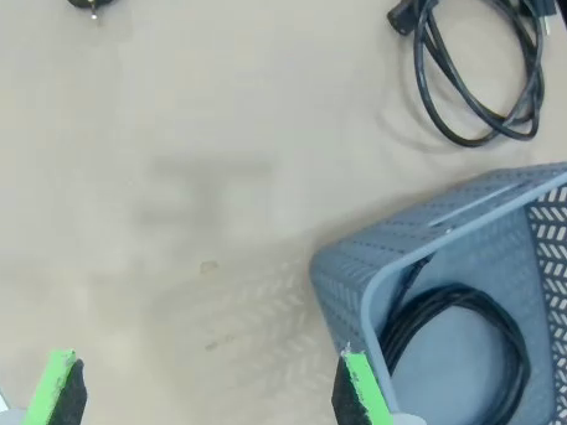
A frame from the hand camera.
> Please report the distance between the lens and the surface at (170, 78). Report lengths in inches. Round it. Just the number.
12
> At what distance from the camera does the surface at (557, 63) appear, in inches? Round it. Just the number.
15
> depth of the surface at (299, 196)
Report lengths in inches. Round it. Just the number.
13
